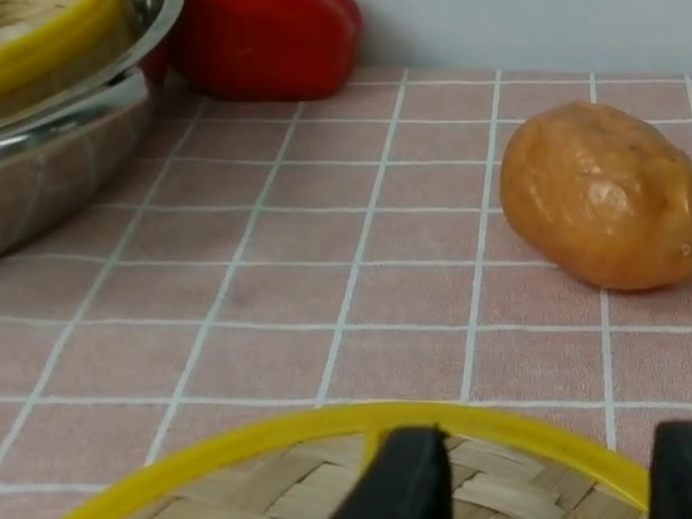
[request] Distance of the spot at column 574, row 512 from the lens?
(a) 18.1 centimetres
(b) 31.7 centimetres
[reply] (b) 31.7 centimetres
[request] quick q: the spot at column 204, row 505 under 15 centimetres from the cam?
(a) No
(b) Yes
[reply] (a) No
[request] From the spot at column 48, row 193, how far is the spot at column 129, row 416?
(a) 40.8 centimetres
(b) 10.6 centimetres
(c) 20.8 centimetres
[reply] (b) 10.6 centimetres
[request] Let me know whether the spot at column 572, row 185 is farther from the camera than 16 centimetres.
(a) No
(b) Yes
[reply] (b) Yes
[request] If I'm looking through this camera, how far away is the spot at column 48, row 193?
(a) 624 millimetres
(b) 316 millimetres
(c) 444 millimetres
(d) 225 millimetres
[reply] (c) 444 millimetres
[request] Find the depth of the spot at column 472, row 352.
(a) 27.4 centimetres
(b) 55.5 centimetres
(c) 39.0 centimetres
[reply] (c) 39.0 centimetres
